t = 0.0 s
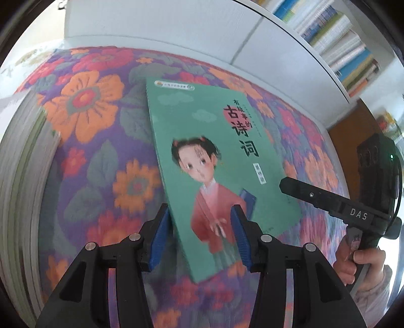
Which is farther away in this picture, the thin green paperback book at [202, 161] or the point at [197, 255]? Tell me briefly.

The thin green paperback book at [202, 161], I'd say.

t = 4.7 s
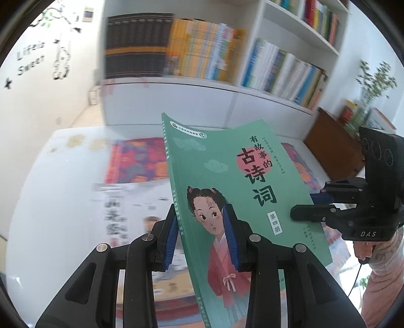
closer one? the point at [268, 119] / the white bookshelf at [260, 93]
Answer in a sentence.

That would be the white bookshelf at [260, 93].

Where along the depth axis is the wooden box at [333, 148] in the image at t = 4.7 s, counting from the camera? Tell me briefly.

Estimated at 55.0 cm.

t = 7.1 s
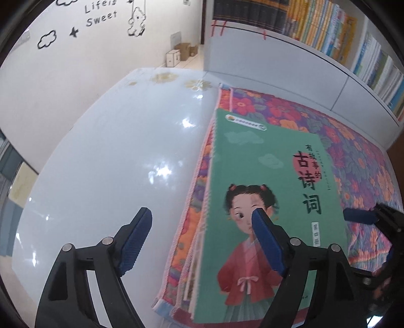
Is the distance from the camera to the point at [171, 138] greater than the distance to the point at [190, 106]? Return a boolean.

False

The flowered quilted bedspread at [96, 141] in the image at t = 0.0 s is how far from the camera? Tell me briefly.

About 11.6 cm from the camera.

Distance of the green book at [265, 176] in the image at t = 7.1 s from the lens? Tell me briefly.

Estimated at 14.5 cm.

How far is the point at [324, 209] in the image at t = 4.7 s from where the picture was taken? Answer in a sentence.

Its depth is about 12.1 cm.

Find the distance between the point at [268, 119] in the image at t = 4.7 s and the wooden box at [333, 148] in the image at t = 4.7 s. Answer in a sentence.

The distance is about 37.7 cm.

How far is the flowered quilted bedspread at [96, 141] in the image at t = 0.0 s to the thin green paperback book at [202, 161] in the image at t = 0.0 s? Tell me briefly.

Just about 10.2 cm.

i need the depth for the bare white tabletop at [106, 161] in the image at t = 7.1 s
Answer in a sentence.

That's 23.4 cm.

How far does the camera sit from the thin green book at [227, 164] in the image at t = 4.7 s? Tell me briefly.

Looks like 18.1 cm.

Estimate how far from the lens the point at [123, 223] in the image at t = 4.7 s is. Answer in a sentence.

It's 22.8 cm away.

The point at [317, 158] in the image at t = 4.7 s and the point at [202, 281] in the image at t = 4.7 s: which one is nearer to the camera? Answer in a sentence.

The point at [202, 281] in the image at t = 4.7 s is the nearer one.

